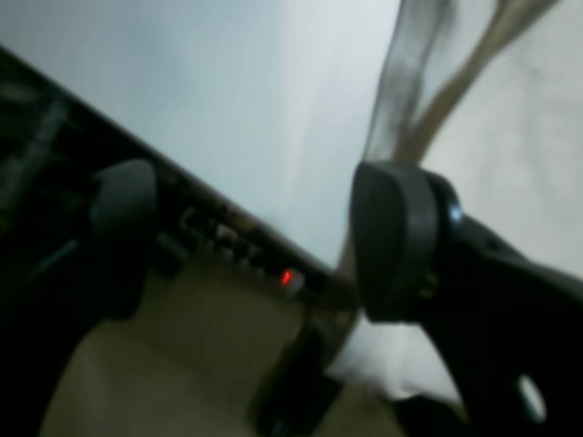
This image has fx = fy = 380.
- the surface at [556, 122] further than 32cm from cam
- No
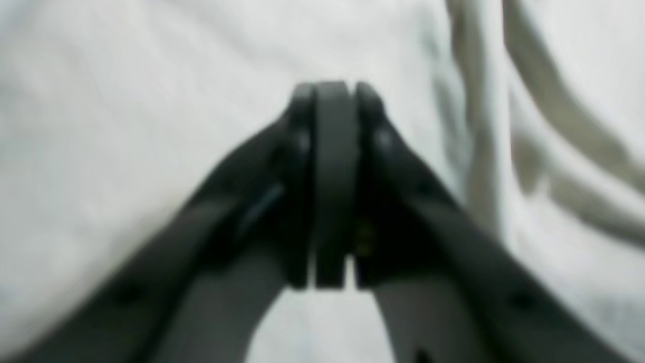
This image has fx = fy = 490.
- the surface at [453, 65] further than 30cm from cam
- No
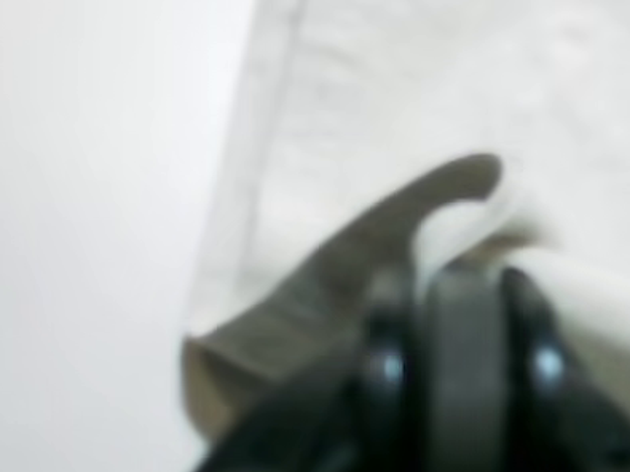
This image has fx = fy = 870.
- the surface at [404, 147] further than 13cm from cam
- Yes
